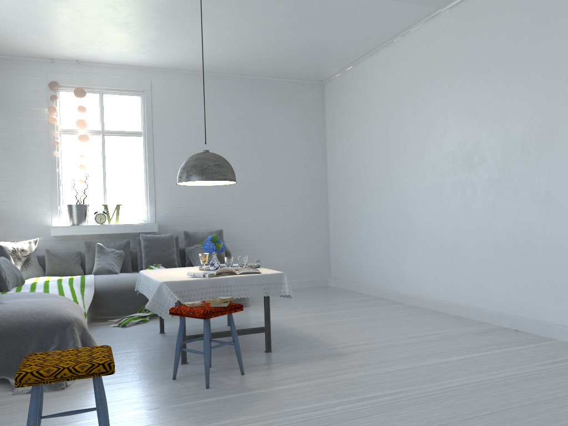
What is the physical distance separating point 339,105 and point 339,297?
3274 millimetres

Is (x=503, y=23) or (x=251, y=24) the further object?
(x=251, y=24)

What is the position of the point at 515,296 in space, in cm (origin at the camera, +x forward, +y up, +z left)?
(505, -77, -237)

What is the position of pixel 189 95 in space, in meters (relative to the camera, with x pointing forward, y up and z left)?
(8.00, 2.06, 1.53)

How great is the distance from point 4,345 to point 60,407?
0.94 metres

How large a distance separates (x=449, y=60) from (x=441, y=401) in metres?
4.20

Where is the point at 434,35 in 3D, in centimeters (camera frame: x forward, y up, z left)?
(608, 231, -186)

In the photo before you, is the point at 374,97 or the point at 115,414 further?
the point at 374,97

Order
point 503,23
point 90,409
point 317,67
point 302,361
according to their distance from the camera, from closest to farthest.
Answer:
point 90,409 → point 302,361 → point 503,23 → point 317,67

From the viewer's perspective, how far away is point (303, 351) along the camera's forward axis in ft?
14.7

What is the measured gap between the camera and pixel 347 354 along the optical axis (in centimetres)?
433

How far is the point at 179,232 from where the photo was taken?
7.92m

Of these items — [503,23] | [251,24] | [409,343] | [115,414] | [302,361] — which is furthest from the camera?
[251,24]

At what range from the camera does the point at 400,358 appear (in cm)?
415

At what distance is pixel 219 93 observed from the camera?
819cm

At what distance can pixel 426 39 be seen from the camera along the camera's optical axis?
621cm

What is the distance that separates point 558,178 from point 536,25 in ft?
4.91

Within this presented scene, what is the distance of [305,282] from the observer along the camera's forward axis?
871 centimetres

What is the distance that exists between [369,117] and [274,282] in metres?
3.99

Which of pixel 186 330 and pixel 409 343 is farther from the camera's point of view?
pixel 186 330

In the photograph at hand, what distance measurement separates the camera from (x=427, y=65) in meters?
6.22

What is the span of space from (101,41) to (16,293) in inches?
140

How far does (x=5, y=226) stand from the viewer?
276 inches
